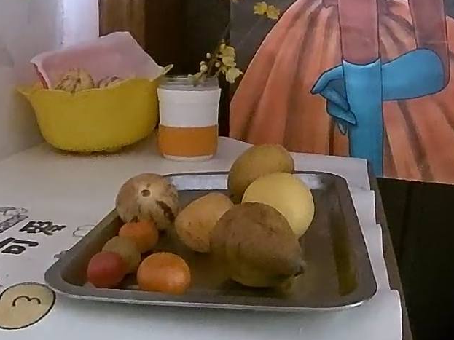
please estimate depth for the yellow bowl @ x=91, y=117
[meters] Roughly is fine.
0.69 meters
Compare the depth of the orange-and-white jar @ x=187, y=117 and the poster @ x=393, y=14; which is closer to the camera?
the orange-and-white jar
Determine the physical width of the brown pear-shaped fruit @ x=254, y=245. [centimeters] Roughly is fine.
6 centimeters
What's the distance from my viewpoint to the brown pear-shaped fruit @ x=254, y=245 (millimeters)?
318 millimeters
